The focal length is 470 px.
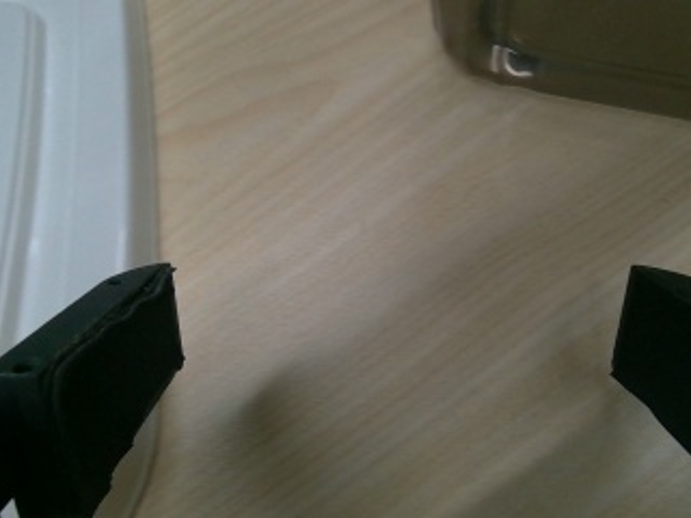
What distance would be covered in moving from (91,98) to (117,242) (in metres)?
0.06

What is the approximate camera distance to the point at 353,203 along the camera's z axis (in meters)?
0.13

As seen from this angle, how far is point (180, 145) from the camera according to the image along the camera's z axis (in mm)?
153

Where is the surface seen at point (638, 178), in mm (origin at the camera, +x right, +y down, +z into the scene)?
(78, -22, 123)

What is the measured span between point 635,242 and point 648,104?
45 millimetres

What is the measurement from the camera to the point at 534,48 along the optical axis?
145 millimetres

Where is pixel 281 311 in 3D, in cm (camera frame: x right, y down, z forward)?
(-1.7, 1.4, 12.4)

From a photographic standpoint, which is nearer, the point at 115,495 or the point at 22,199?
the point at 115,495

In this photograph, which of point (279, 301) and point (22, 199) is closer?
point (279, 301)

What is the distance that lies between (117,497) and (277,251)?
2.77 inches

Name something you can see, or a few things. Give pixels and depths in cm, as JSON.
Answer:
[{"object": "tub", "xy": [640, 52], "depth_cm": 13.8}, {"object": "lid", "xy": [14, 182], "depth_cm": 15.7}]

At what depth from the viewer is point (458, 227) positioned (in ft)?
0.41

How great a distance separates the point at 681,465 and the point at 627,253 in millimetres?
49

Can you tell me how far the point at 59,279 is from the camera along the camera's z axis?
0.453 ft

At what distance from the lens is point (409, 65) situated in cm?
15.1

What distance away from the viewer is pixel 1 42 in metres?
0.18

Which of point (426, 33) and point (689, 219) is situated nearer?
point (689, 219)

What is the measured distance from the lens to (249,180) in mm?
143
